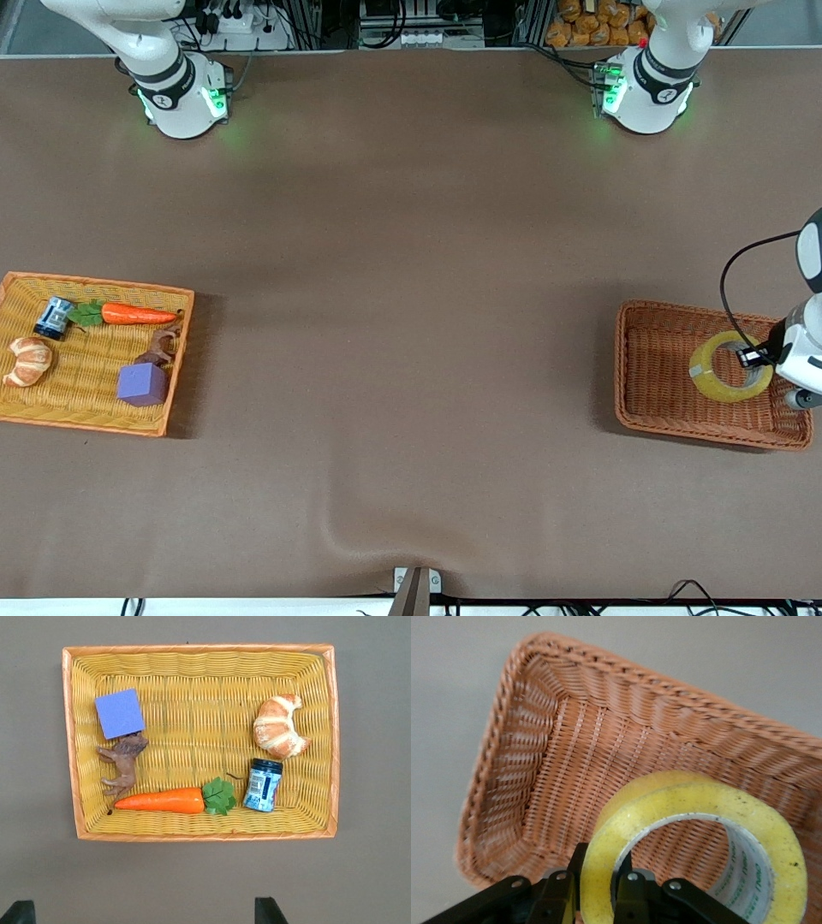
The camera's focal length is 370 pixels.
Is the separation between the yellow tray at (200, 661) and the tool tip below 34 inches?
Yep.

